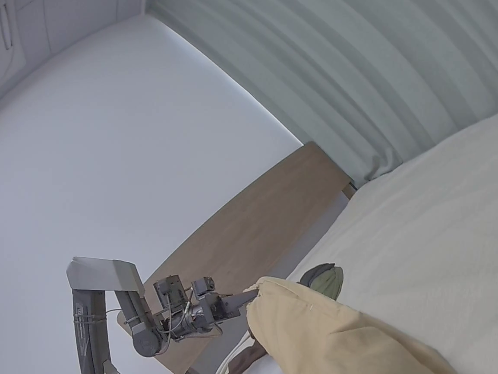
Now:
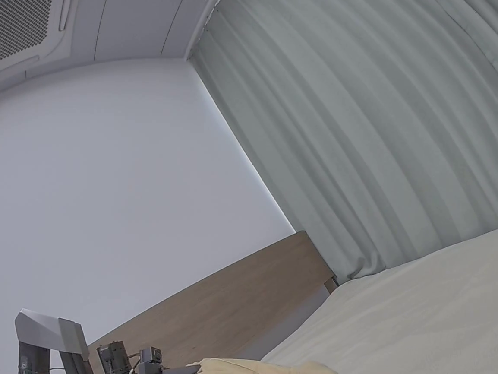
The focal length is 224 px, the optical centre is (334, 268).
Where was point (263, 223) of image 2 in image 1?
[267, 142]
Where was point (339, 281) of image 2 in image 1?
[357, 185]
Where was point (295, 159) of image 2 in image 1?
[287, 69]
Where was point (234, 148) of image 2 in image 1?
[221, 77]
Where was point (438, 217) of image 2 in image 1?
[450, 100]
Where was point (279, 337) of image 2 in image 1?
[307, 247]
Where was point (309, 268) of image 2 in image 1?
[325, 177]
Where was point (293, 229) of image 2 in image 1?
[300, 142]
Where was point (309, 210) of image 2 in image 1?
[313, 118]
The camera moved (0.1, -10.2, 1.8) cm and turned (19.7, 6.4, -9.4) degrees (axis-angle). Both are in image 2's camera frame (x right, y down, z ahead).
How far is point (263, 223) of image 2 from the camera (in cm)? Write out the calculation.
In image 1: (267, 142)
Lens distortion: too large to triangulate
Estimated depth: about 144.9 cm
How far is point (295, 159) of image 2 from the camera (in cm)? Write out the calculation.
In image 1: (287, 69)
Lens distortion: too large to triangulate
Estimated depth: about 130.8 cm
